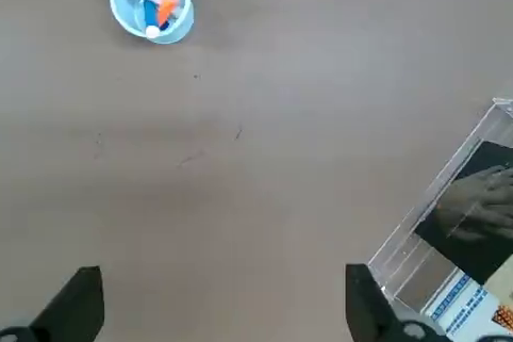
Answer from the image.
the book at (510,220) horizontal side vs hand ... Right
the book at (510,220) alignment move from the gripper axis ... Right 30.0 cm / down 8.9 cm
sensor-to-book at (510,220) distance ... 46.1 cm
